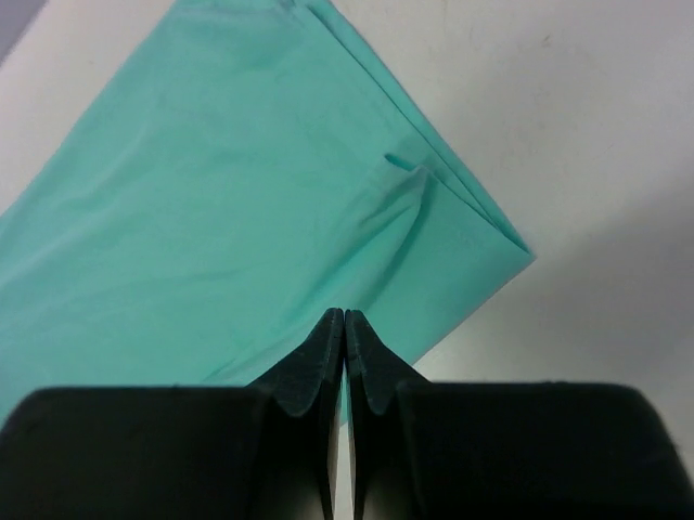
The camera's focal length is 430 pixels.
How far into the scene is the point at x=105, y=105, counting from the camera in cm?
35.9 centimetres
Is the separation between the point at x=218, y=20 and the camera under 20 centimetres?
no
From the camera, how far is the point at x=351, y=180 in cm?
27.1 centimetres
